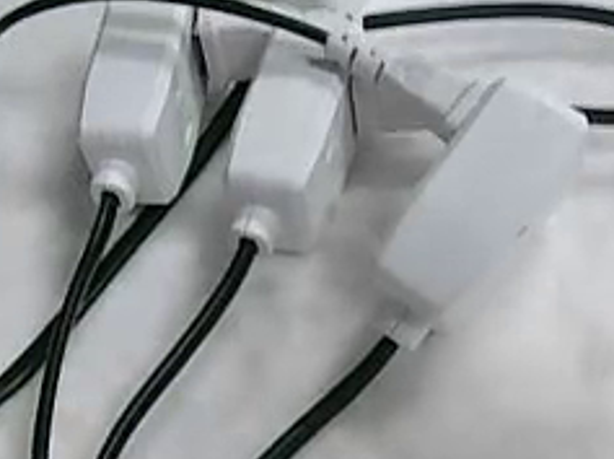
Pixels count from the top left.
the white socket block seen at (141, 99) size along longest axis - 46 mm.
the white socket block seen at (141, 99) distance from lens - 255 mm.
